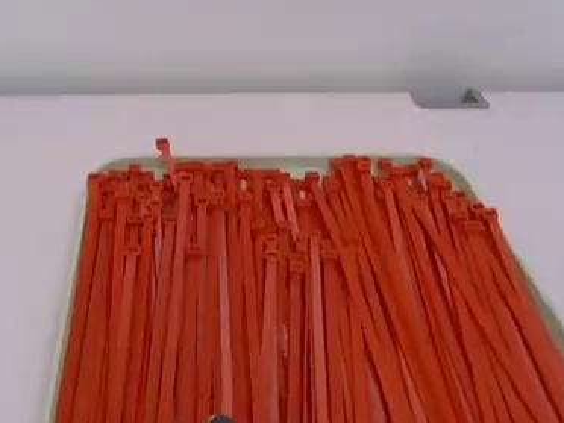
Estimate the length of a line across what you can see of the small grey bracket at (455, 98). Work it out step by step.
Real size ≈ 6.3 cm
Edges: (413, 98), (485, 98)
Apparent size = 485 − 413 = 72 px
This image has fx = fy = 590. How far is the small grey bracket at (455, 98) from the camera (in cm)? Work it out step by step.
Distance = focal length × real size / apparent size = 590 × 6.3 / 72 = 51.6 cm
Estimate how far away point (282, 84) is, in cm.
56.0
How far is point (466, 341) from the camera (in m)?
0.301
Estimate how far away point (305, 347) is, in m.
0.297
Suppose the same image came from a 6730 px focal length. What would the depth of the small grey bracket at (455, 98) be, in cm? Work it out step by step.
Distance = focal length × real size / apparent size = 6730 × 6.3 / 72 = 588.9 cm
